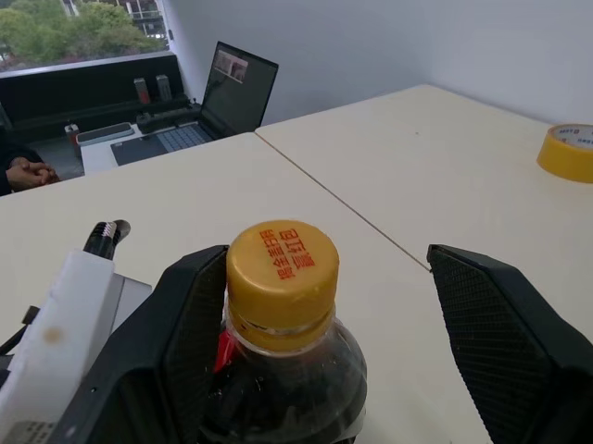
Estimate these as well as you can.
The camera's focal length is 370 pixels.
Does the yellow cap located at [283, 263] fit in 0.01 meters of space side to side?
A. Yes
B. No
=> B
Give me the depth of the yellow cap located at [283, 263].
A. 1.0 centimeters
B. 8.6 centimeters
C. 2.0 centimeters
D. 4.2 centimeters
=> B
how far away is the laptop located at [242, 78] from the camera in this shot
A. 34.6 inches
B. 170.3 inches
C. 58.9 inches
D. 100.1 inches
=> A
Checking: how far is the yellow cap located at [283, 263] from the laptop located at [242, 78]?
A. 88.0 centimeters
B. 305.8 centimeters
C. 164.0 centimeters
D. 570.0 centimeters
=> A
